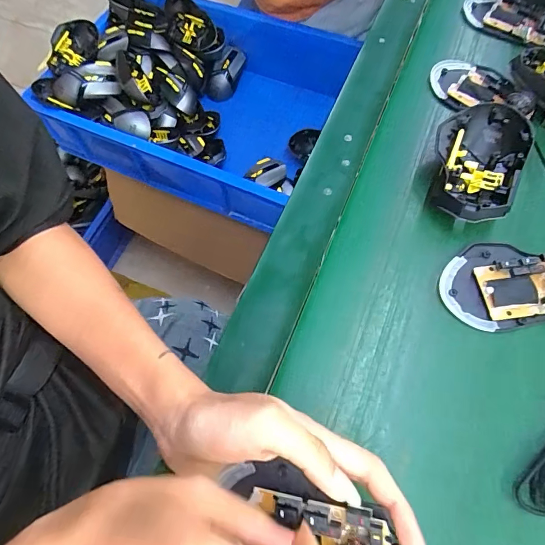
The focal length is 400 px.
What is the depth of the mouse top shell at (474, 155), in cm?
36.4
